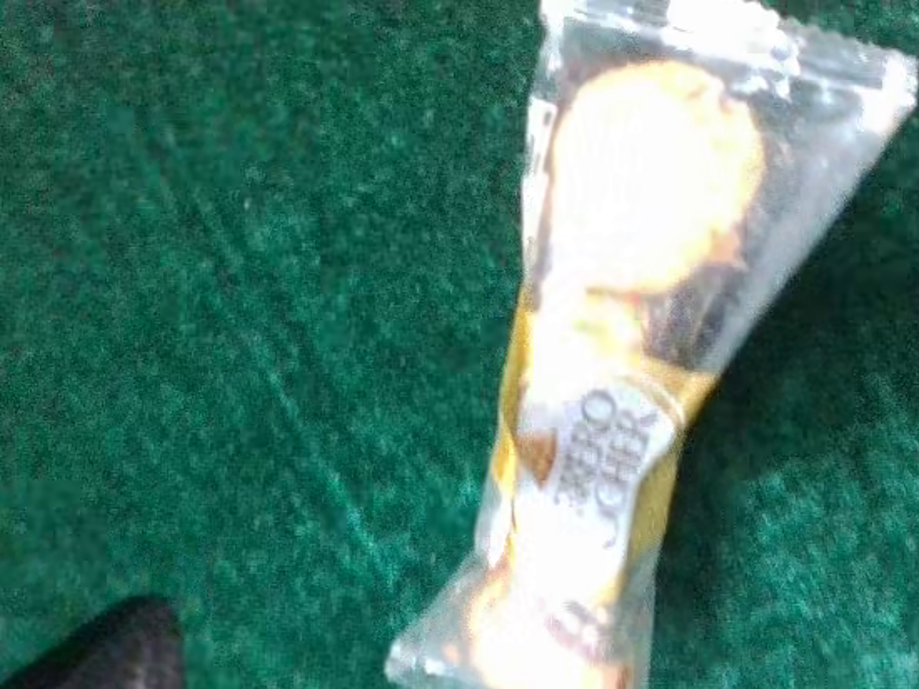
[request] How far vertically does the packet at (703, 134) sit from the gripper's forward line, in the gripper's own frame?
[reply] 2.1 inches up
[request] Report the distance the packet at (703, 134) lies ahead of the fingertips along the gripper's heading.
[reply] about 2.2 inches
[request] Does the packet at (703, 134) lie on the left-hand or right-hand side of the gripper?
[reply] right
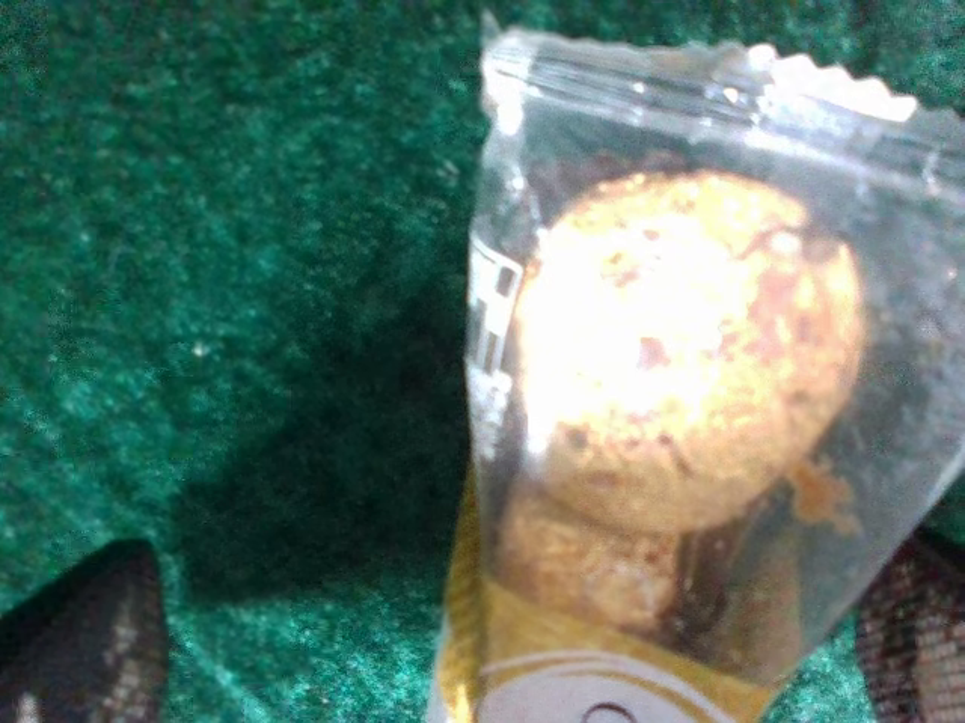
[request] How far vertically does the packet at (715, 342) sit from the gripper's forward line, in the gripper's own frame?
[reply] 1.8 inches up
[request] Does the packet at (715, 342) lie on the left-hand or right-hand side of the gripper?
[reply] right
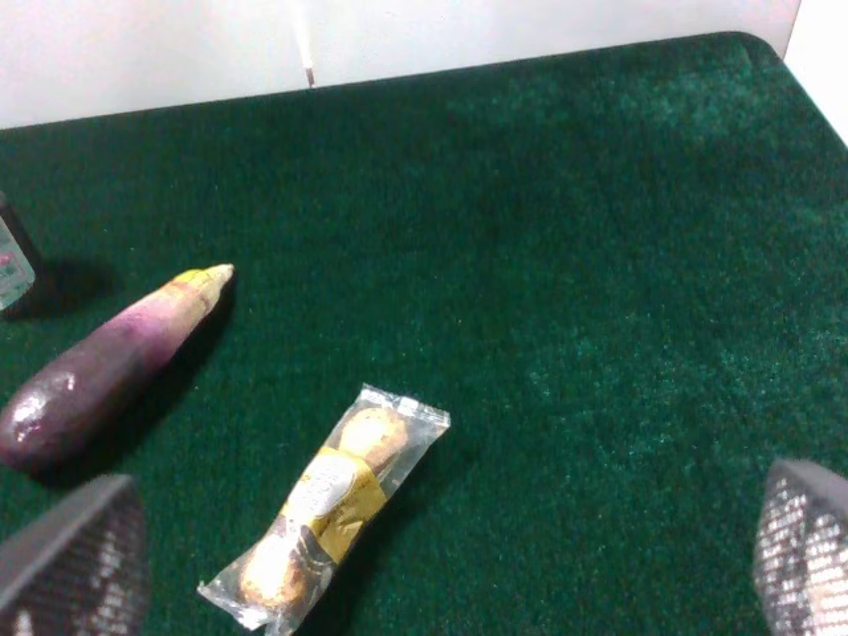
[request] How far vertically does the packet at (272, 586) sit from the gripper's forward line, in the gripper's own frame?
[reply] 6.7 inches down
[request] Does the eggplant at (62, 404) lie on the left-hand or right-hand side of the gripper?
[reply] left
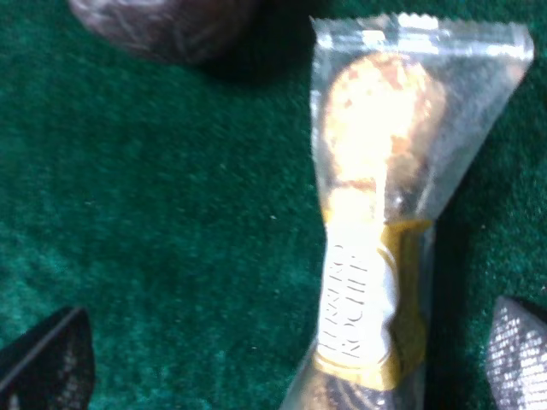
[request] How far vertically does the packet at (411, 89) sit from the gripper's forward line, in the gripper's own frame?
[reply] 2.2 inches up
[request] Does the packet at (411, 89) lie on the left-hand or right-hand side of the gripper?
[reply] right
